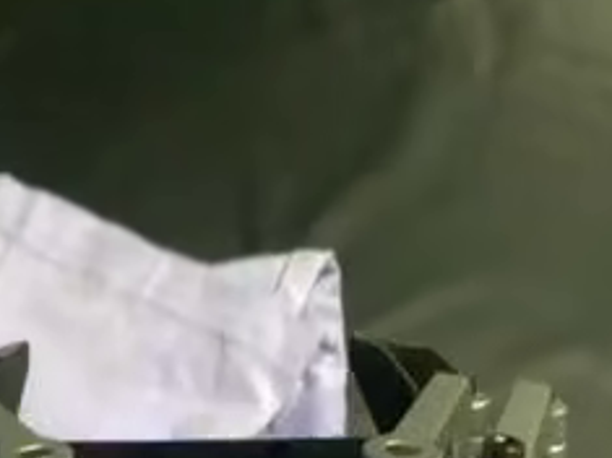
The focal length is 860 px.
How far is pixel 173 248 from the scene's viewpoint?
0.34m

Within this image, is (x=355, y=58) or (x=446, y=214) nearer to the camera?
(x=446, y=214)

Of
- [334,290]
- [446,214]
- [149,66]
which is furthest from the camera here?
[149,66]

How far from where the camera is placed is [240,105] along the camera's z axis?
1.331ft

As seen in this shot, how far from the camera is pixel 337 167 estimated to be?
38.4cm

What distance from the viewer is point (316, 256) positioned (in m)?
0.33

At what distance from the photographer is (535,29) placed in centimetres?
46.0

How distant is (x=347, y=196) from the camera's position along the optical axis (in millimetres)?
373

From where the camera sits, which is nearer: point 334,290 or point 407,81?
point 334,290

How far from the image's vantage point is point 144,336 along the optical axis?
0.30m

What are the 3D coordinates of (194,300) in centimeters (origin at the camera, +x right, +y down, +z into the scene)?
(-4.1, 2.5, 30.7)

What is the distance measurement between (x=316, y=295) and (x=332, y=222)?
0.183 ft

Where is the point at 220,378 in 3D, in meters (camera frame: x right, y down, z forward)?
(-0.030, 0.050, 0.295)

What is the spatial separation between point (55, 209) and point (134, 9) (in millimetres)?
164

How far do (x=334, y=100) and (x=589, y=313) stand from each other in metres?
0.14

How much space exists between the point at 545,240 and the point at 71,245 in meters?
0.19

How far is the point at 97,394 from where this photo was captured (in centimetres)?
28.6

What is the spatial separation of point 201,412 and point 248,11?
0.24m

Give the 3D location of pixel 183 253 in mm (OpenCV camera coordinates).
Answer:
(-50, 10, 344)

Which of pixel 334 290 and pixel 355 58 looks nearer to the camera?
pixel 334 290

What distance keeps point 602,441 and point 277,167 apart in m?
0.16

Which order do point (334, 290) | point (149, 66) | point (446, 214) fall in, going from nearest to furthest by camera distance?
point (334, 290)
point (446, 214)
point (149, 66)

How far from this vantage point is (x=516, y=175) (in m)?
0.39
